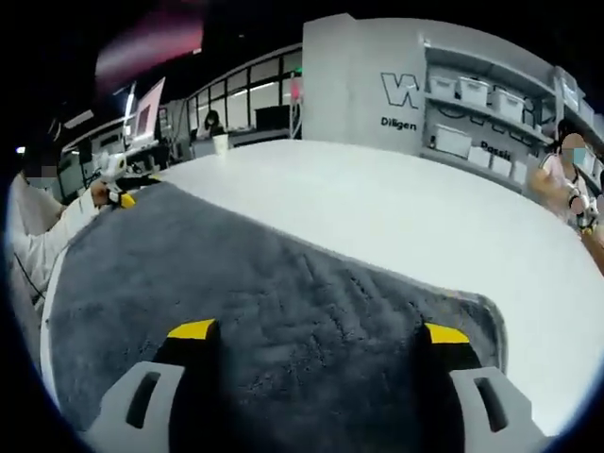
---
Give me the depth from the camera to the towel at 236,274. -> 6.1 inches
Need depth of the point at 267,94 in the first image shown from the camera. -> 135.1 inches
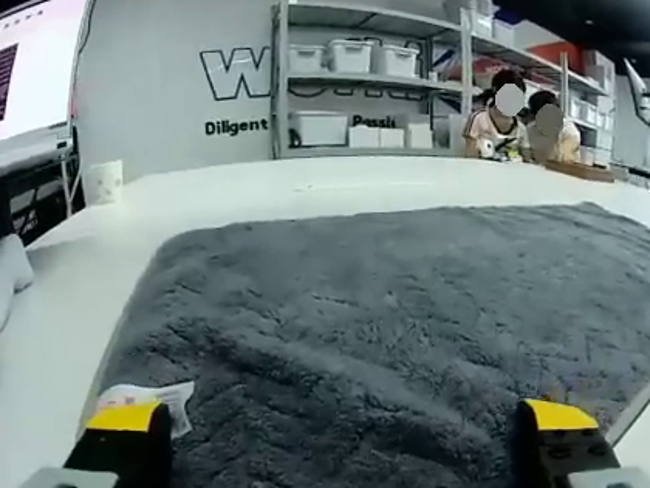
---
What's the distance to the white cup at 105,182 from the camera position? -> 22.6 inches
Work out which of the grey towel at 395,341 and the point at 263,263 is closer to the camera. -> the grey towel at 395,341
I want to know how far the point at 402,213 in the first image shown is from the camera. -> 10.3 inches
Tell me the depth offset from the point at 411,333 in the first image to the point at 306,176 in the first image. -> 11.5 inches
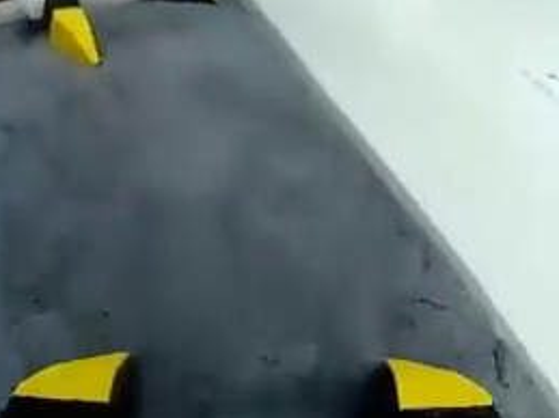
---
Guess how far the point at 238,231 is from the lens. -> 6.6 inches
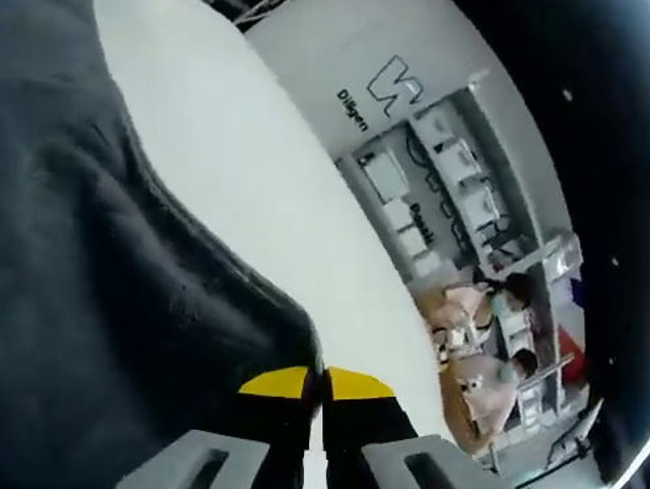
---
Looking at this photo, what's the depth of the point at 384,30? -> 82.2 inches
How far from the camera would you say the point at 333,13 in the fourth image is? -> 81.1 inches
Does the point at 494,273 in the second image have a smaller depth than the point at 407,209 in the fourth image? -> yep
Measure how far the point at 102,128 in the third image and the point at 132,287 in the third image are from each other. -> 4.0 inches
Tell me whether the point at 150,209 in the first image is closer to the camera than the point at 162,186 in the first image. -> yep
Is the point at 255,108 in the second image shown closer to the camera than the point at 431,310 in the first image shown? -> nope
